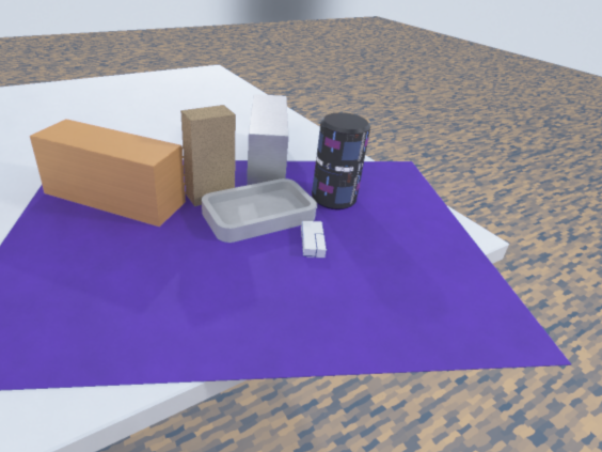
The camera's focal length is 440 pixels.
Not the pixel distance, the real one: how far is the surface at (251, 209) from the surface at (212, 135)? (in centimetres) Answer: 11.2
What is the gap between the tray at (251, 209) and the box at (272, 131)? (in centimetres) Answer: 0.5
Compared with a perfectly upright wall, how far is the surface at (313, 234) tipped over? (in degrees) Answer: 90
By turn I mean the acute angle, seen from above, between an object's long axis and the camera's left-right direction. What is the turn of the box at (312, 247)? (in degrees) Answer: 87
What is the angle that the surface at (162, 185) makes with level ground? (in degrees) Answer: 90
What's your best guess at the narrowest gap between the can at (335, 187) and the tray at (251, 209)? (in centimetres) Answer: 1.6
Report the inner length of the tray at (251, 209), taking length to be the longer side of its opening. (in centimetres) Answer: 12.6
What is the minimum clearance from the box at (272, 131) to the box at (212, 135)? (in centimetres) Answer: 2.8
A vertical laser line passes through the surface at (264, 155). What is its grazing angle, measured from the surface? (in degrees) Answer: 0
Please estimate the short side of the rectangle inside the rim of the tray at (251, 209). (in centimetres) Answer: 7.2
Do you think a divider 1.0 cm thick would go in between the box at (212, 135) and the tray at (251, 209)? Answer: no
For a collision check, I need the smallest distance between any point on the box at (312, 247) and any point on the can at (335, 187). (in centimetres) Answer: 5.0
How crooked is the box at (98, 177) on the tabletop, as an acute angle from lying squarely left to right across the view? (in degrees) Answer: 18
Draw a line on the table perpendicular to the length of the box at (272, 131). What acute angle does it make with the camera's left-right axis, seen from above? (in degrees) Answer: 7
